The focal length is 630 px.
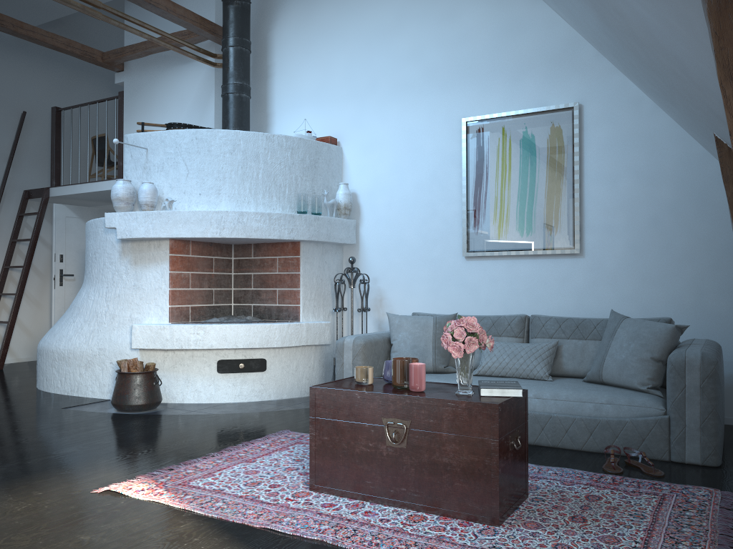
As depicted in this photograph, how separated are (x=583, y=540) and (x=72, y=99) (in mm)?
8897

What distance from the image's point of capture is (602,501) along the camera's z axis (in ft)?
9.27

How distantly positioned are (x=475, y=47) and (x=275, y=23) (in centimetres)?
225

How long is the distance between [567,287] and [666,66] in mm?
2093

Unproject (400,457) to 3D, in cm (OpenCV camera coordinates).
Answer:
(15, 79, 275)

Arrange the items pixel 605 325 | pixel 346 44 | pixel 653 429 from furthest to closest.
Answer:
1. pixel 346 44
2. pixel 605 325
3. pixel 653 429

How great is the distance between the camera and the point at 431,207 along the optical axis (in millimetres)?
5599

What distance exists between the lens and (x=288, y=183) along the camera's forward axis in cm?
559

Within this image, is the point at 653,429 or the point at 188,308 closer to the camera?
the point at 653,429

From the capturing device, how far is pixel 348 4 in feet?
19.9

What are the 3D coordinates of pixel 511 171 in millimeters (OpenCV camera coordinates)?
(1191, -850, 5217)

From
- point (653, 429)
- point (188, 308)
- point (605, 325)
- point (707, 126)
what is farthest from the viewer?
point (188, 308)

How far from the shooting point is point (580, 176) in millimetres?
4973

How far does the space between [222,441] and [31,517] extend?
1402 millimetres

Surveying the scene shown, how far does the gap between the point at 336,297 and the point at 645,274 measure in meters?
2.47

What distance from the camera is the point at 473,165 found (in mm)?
5381

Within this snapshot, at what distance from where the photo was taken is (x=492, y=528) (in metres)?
2.51

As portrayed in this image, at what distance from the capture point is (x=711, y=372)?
133 inches

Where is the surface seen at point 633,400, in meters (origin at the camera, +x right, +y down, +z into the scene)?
(1.53, 0.72, 3.63)

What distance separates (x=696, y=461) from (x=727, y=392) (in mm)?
1316

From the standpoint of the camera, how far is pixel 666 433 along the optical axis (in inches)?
137

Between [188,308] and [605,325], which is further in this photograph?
[188,308]

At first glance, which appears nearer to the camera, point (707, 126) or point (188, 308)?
point (707, 126)
